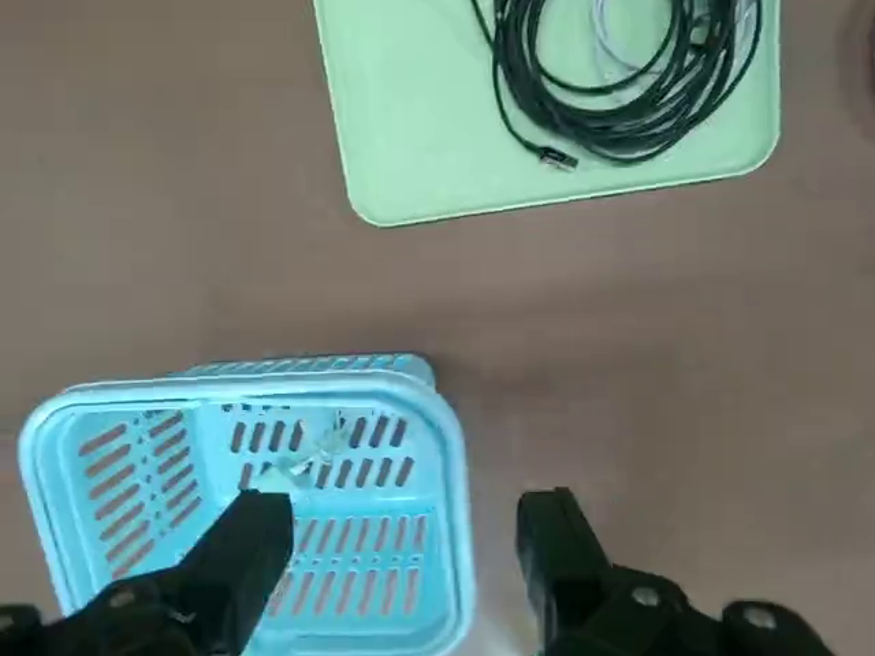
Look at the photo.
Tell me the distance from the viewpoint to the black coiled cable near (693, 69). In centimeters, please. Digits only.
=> 43.7
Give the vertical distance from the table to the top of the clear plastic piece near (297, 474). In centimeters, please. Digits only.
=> 1.9
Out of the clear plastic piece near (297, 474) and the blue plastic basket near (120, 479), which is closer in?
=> blue plastic basket
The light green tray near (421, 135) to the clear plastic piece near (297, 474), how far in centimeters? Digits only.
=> 36.4
